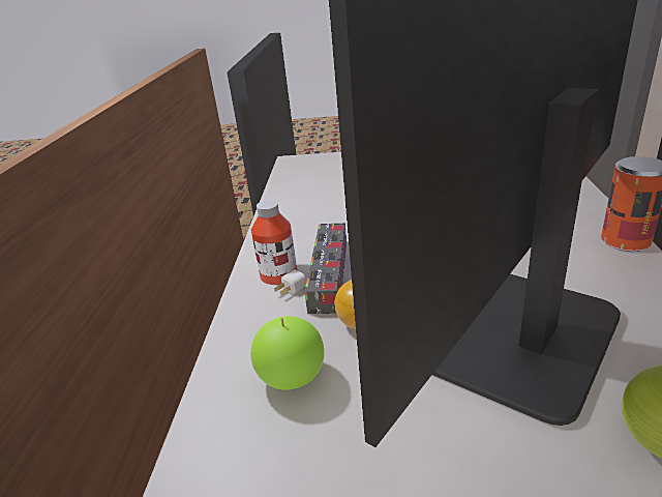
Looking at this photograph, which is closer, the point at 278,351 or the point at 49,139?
the point at 278,351

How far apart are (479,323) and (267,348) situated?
0.26 m

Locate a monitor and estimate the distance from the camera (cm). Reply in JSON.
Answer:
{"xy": [474, 194], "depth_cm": 34.5}

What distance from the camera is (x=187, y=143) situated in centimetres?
97.2

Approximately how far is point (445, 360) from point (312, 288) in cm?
19.2

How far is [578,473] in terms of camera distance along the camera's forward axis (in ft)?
1.43

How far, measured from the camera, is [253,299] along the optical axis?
2.312 feet

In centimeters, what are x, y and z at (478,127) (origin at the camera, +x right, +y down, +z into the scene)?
(9.4, -7.7, 32.3)

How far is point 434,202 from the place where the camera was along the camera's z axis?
298 millimetres

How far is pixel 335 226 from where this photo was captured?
79.5 centimetres

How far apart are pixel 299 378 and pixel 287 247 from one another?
238mm

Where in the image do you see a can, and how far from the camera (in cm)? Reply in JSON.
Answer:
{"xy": [633, 204], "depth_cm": 68.7}

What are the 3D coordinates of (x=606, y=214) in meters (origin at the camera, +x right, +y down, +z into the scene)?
(0.401, -0.049, 0.733)

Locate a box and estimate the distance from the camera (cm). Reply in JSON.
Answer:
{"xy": [326, 268], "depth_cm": 68.9}

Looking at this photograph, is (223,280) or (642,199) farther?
(223,280)

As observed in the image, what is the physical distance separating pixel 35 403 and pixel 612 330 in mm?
623

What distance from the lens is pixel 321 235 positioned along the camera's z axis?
77.3 centimetres

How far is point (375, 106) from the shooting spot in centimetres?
22.4

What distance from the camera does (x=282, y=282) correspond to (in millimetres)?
709

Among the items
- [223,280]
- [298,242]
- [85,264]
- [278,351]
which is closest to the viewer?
[278,351]

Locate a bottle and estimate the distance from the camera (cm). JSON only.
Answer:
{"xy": [273, 243], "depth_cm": 69.8}
